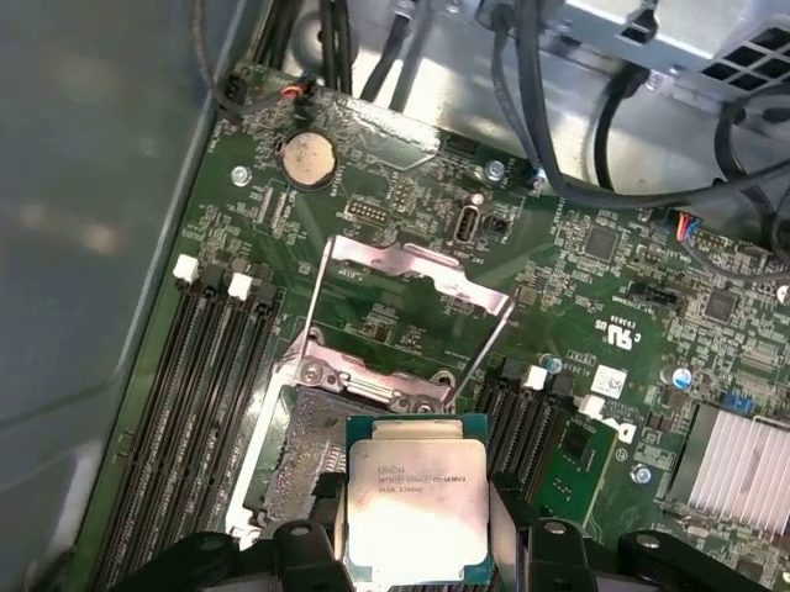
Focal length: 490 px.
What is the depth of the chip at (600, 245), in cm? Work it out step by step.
True span ≈ 1.2 cm
Edges: (597, 256), (606, 228)
Span in pixels = √((606 − 597)² + (256 − 228)²) = 29 px
Distance = focal length × true span / span in pixels = 490 × 1.2 / 29 = 20.3 cm
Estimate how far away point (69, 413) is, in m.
0.161
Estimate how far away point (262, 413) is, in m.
0.194
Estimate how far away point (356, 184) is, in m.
0.195
